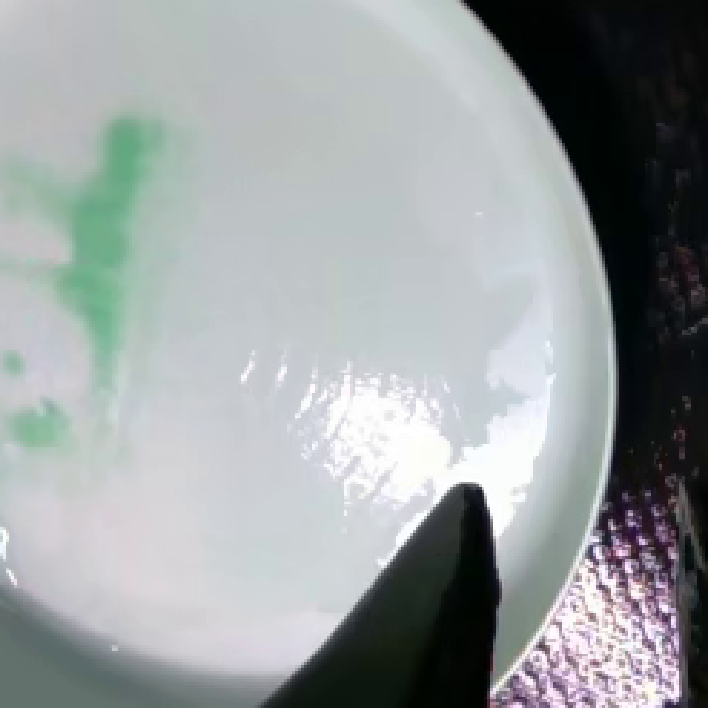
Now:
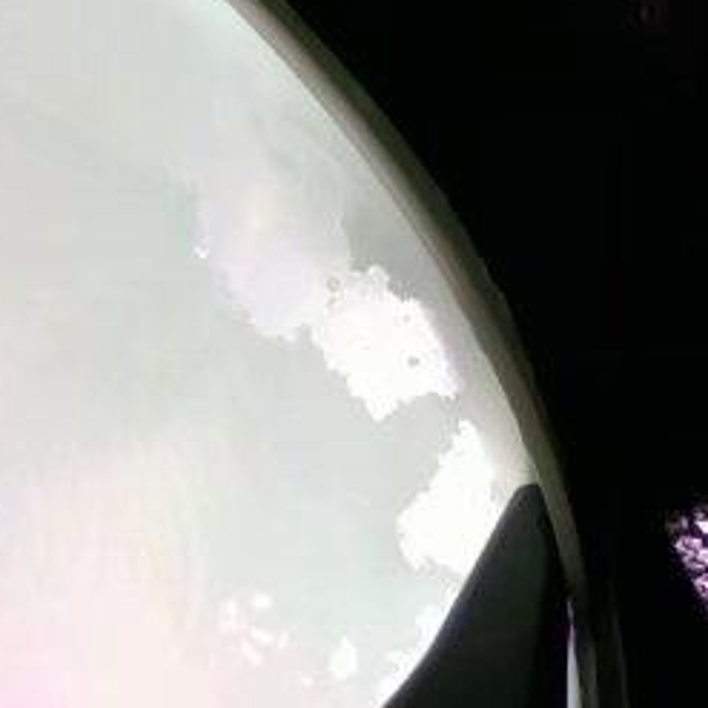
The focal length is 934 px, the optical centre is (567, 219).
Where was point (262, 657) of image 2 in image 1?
[365, 428]
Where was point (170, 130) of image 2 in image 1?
[362, 100]
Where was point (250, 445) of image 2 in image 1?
[379, 282]
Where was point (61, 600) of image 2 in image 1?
[235, 402]
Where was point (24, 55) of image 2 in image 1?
[287, 61]
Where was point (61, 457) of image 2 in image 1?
[257, 298]
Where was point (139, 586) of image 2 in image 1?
[291, 385]
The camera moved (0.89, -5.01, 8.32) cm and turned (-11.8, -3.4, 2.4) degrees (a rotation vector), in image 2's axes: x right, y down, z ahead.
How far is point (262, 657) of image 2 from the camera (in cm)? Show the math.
In image 1: (365, 428)
Lens distortion: small
Without the rotation = (365, 428) rotated by (11.8, 3.4, -2.4) degrees = (431, 238)
Disparity in y = 238 - 657 = -419 px
Pixels from centre = 238 - 219 = 19 px
Depth = (focal length * move down - pixels from centre * move ahead) / disparity = (934 * (-5.01) - 19 * 8.32) / (-419) = (-4679.34 - 158.08) / (-419) = -4837.42 / (-419) = 11.5 cm
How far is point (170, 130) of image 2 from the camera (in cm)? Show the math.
In image 1: (362, 100)
Lens distortion: small
Without the rotation = (362, 100) rotated by (11.8, 3.4, -2.4) degrees = (402, -93)
Disparity in x = 402 - 170 = 232 px
Pixels from centre = 402 - 567 = -165 px
Depth = (focal length * move right - pixels from centre * move ahead) / disparity = (934 * 0.89 - (-165) * 8.32) / 232 = (831.26 - (-1372.8)) / 232 = 2204.06 / 232 = 9.5 cm
